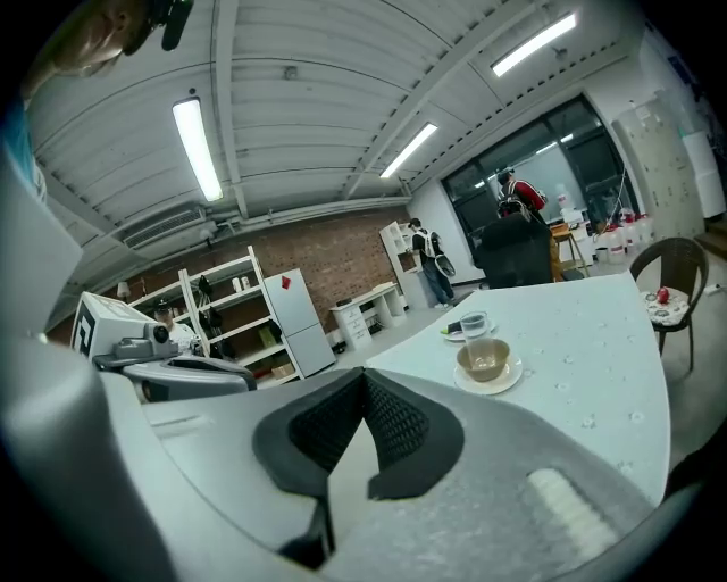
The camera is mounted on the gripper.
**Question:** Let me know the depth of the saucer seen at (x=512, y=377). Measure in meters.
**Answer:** 0.250 meters.

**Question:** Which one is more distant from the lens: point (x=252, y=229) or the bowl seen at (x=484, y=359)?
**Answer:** Point (x=252, y=229).

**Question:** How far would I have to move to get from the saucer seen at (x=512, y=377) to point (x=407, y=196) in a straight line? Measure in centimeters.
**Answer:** 451.9 centimeters.

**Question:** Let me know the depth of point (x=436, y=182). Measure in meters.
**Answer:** 3.468 meters.

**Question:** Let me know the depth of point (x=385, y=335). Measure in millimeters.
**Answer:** 2828 millimeters.

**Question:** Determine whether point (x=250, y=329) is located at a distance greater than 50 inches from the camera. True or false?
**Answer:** True.

